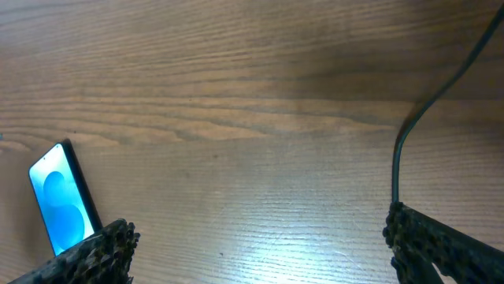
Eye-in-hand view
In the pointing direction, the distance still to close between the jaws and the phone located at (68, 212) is 168 mm.
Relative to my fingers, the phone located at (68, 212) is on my left.
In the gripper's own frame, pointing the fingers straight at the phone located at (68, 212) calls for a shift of 219 mm to the left and 135 mm down.
